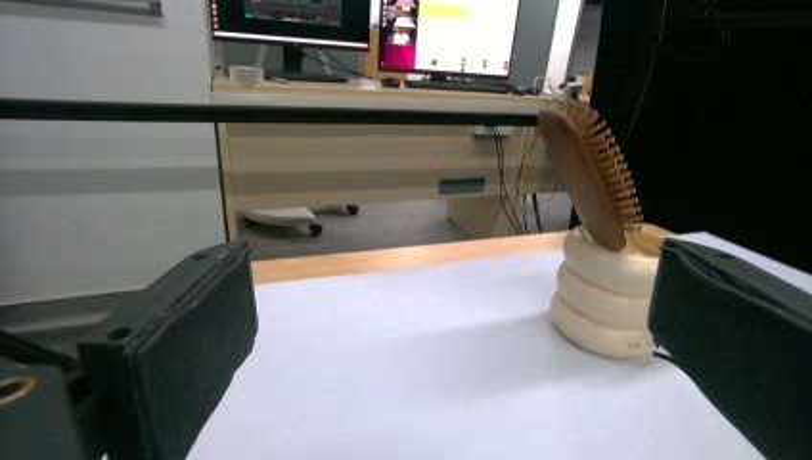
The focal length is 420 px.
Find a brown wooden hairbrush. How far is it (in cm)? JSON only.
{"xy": [585, 154], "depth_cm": 29.9}
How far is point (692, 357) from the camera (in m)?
0.081
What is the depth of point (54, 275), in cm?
130.3
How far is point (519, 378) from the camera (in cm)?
34.0
